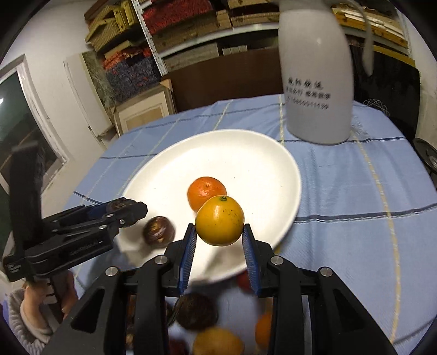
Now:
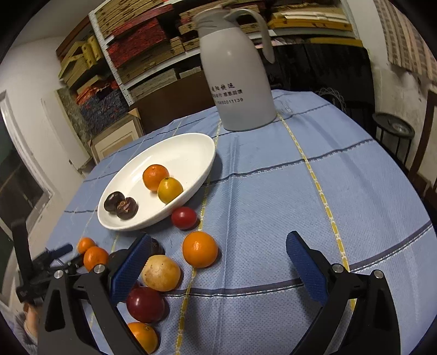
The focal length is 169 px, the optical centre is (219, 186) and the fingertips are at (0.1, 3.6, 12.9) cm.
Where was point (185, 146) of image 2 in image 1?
[244, 150]
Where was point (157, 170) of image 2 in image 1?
[212, 189]
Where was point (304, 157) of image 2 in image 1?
[387, 210]
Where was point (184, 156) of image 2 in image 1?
[243, 164]
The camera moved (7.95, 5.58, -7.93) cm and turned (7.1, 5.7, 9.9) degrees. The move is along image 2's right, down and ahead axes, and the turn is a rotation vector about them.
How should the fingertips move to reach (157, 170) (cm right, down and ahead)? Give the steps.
Match in image 1: (212, 189)
Lens distortion: small
With the camera's turn undone = (212, 189) rotated by (-7.1, -5.7, -9.9) degrees = (197, 213)
Disparity in y = 213 − 170 = 43 px
Pixels from centre = 213 − 186 = 27 px
Depth = (focal length × move down − pixels from centre × move ahead) ÷ disparity = (169 × 5.58 − 27 × (-7.93)) ÷ 43 = (943.02 − (-214.11)) ÷ 43 = 1157.13 ÷ 43 = 26.9 cm
Right of the camera ≈ -10.5 cm
Down from the camera ≈ -2.7 cm
From the fingertips = (right, down, depth) − fingertips = (-10.5, -2.7, 26.9) − (0.1, 3.6, 12.9) = (-10.6, -6.3, 14.0) cm
Between the fingers? no
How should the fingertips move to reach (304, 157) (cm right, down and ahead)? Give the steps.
Match in image 1: (387, 210)
Lens distortion: too large to triangulate
Estimated depth ≈ 23.0 cm
Right of the camera ≈ 12.8 cm
Down from the camera ≈ -4.3 cm
From the fingertips = (right, down, depth) − fingertips = (12.8, -4.3, 23.0) − (0.1, 3.6, 12.9) = (12.7, -7.9, 10.1) cm
Between the fingers? no
